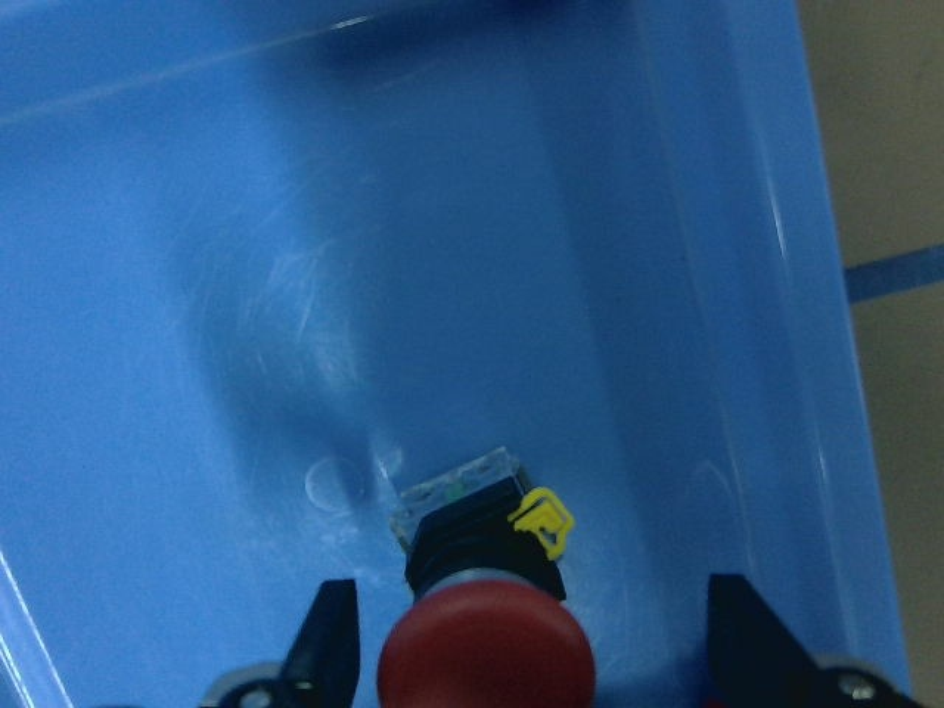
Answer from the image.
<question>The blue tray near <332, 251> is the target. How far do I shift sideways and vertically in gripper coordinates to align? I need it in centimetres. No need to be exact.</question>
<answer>It's 5cm left and 8cm up in the gripper's frame.</answer>
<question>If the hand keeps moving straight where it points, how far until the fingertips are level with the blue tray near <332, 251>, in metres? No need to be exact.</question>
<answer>0.02m or so.</answer>
